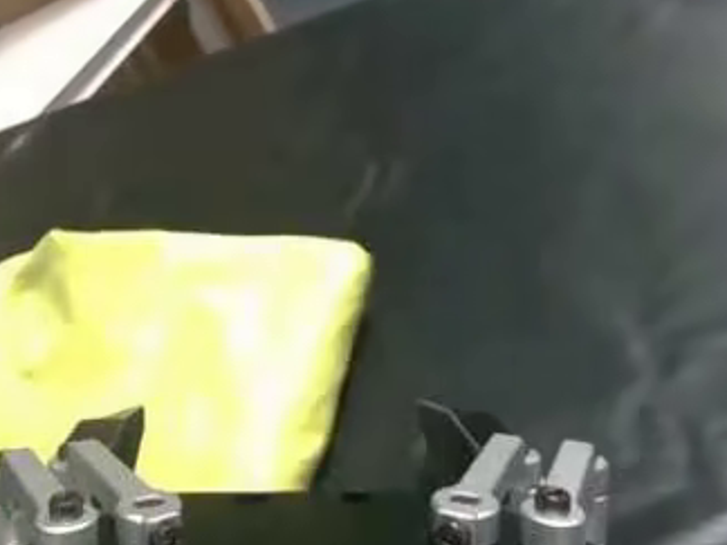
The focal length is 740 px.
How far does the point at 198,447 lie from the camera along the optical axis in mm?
268

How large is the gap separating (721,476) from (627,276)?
0.265 feet

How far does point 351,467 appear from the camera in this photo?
25.7cm

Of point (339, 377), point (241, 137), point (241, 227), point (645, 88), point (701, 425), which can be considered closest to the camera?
point (701, 425)

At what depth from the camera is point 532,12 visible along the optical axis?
1.438 feet

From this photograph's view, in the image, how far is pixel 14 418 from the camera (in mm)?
292

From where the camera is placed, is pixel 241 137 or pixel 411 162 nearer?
pixel 411 162

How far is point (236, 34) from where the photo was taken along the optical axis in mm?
1277

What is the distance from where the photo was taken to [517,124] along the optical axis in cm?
36.4

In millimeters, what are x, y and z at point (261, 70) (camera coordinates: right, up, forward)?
(-79, 155, 559)

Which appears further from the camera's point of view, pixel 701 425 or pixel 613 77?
pixel 613 77

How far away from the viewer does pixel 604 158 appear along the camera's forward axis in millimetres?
320

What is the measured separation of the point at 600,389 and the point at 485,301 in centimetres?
6.0

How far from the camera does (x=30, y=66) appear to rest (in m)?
1.055

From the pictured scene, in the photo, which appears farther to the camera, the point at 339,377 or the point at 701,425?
the point at 339,377

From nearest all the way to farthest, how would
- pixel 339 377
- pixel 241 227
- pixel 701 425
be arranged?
pixel 701 425 → pixel 339 377 → pixel 241 227

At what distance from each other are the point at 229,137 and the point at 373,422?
28.7cm

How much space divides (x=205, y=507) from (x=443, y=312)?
0.498ft

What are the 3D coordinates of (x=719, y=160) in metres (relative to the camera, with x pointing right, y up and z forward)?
(0.129, 0.042, 0.292)

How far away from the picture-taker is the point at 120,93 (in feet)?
2.224

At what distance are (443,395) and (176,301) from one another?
11.3 cm

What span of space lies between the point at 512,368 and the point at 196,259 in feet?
0.443

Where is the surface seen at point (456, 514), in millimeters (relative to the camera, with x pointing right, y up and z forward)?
(18, -48, 152)
